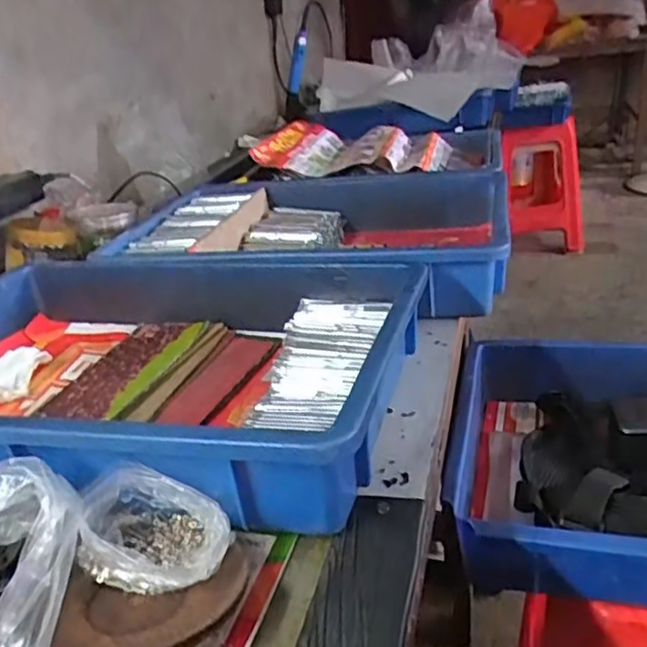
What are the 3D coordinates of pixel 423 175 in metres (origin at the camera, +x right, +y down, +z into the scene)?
(0.128, -0.190, 0.810)

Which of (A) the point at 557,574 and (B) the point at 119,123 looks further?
(B) the point at 119,123

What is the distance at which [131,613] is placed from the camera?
324 mm

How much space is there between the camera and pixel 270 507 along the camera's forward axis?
35.3 centimetres

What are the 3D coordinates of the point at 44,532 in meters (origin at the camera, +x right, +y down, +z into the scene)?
(-0.151, 0.113, 0.343)

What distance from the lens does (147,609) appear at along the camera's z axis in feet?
1.067

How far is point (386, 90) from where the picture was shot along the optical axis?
1.595 meters

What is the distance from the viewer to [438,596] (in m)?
1.066

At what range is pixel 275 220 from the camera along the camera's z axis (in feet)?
2.790

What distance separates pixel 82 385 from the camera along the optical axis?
0.542 meters

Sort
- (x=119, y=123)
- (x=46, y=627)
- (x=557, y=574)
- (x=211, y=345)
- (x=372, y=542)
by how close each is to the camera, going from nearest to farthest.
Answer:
(x=46, y=627) → (x=372, y=542) → (x=557, y=574) → (x=211, y=345) → (x=119, y=123)

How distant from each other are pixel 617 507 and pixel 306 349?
0.888 ft

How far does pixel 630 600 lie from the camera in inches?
18.11

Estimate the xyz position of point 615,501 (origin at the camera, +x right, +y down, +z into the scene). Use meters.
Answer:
(0.223, 0.136, 0.484)

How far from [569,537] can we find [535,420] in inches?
8.70

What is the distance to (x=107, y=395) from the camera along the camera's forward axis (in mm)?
510

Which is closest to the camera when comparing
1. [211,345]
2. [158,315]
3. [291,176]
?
[211,345]

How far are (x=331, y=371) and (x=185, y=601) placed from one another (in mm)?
225

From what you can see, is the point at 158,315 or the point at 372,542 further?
the point at 158,315

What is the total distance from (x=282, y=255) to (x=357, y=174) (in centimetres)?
28.9

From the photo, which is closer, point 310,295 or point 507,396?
point 310,295

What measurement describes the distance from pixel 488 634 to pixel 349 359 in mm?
721

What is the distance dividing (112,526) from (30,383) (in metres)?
0.252
